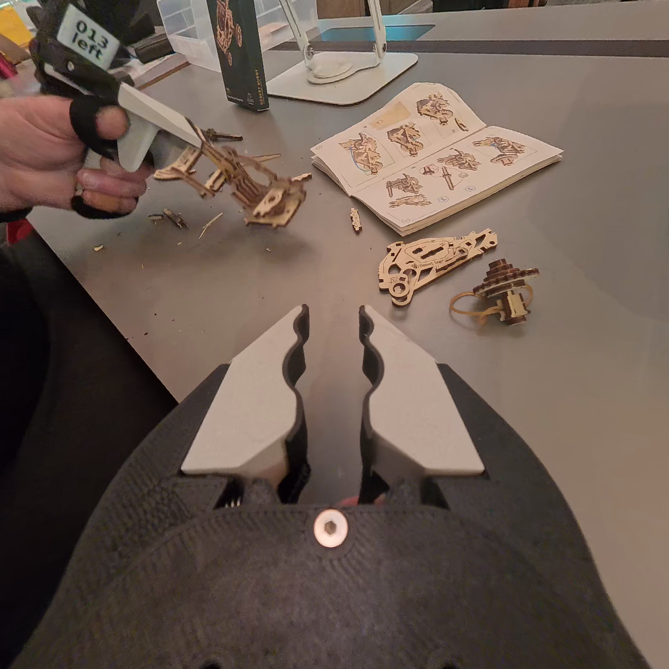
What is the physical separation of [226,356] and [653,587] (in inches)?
9.16

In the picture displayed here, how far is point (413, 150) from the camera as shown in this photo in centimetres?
28.5

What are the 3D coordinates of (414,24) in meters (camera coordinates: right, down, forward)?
(0.147, -0.574, 0.519)

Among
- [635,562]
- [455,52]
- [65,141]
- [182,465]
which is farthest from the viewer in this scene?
[455,52]

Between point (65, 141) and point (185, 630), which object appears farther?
point (65, 141)

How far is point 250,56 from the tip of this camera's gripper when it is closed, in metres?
0.440

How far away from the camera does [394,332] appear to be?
11.0 centimetres

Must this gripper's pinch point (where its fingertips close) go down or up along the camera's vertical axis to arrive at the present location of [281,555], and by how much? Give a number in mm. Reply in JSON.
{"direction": "down", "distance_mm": 51}

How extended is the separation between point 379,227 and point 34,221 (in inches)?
18.25

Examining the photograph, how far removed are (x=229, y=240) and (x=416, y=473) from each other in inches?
10.66

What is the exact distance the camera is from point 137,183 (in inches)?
10.48

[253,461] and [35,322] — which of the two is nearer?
[253,461]

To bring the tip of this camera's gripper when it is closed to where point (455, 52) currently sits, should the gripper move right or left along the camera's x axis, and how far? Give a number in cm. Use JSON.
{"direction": "right", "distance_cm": 17.9}

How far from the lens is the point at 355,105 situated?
384 millimetres

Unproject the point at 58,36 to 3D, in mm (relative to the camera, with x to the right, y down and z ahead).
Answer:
(-231, -249, 234)

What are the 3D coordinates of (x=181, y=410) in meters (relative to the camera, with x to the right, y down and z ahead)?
(-0.042, 0.021, 0.076)

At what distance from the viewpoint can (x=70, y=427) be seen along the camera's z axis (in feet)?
0.645

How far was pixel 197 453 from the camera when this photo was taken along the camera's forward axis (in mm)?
66

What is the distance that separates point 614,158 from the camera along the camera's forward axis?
0.233 meters

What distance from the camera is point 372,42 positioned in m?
0.508

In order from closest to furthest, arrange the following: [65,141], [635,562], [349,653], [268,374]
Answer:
1. [349,653]
2. [268,374]
3. [635,562]
4. [65,141]

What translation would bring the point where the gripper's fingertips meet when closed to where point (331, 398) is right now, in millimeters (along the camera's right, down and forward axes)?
(-2, 54, 17)

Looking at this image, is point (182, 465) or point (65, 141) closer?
point (182, 465)

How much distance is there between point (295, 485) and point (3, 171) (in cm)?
35.3

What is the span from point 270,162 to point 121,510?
0.379 metres

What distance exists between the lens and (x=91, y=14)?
23.5cm

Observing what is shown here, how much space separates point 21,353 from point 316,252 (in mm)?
245
